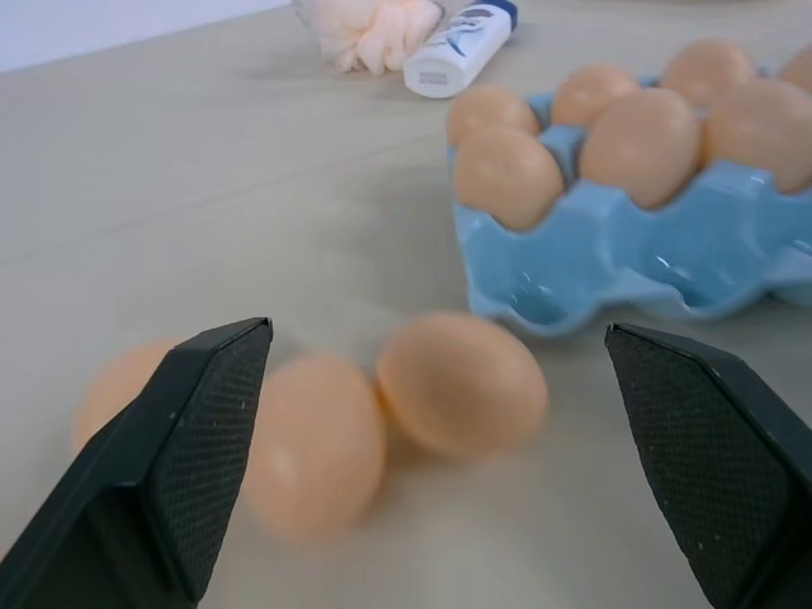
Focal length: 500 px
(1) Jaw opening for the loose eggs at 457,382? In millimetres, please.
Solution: About 43 mm, judging by the image.
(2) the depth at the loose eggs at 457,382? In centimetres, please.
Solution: About 13.4 cm from the camera.
